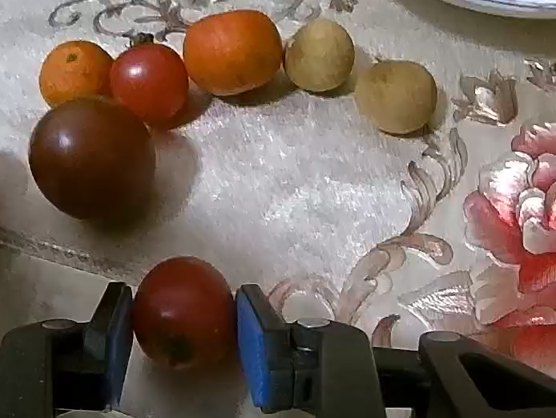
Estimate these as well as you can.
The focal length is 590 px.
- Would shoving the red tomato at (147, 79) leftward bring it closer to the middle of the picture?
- no
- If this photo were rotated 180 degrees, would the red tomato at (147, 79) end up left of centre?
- no
